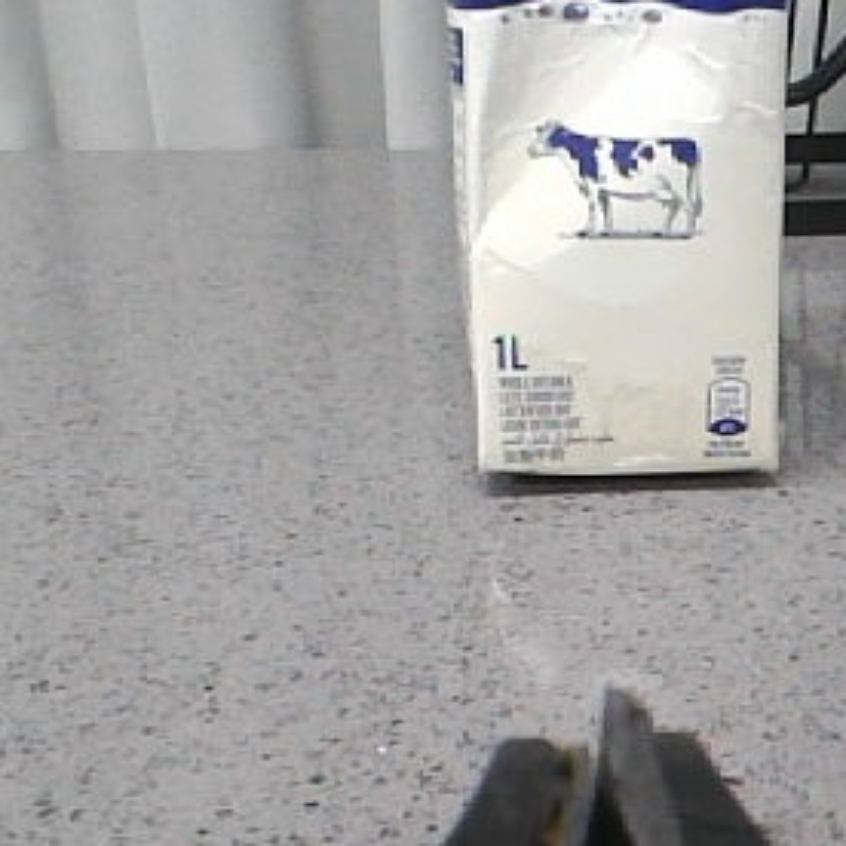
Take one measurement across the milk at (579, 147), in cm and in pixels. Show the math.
Actual size ≈ 7.3 cm
Opposite edges: (455, 147), (783, 147)
Apparent size = 783 − 455 = 328 px
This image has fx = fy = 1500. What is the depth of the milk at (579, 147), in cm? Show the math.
Depth = focal length × actual size / apparent size = 1500 × 7.3 / 328 = 33.4 cm
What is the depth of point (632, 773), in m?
0.110
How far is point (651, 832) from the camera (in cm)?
10.0
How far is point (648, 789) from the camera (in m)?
0.107
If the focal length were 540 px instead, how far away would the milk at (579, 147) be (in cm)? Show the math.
Depth = focal length × actual size / apparent size = 540 × 7.3 / 328 = 12.0 cm
